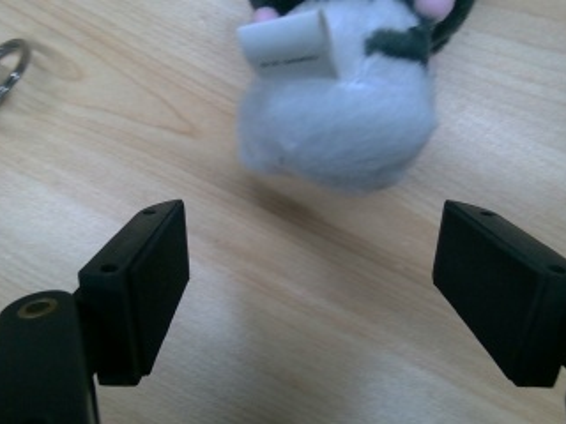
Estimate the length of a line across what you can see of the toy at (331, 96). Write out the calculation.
Physical size ~ 4.7 cm
Edges: (244, 96), (432, 96)
Size in pixels = 432 - 244 = 188 px
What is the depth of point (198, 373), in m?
0.140
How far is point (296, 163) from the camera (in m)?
0.097
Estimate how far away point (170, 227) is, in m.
0.090
